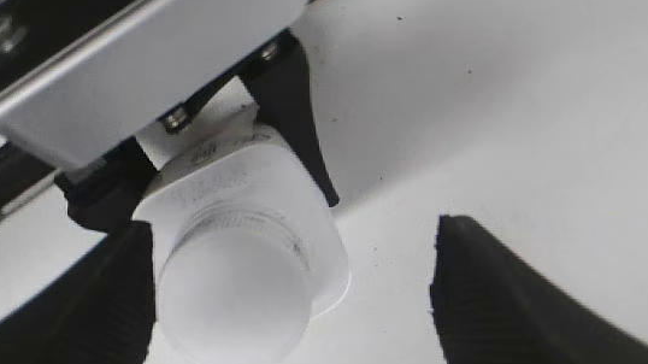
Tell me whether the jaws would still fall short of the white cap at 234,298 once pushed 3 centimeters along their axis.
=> No.
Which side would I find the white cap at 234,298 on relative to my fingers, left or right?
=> left
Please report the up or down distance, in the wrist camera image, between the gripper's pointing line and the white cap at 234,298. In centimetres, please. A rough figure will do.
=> 2 down
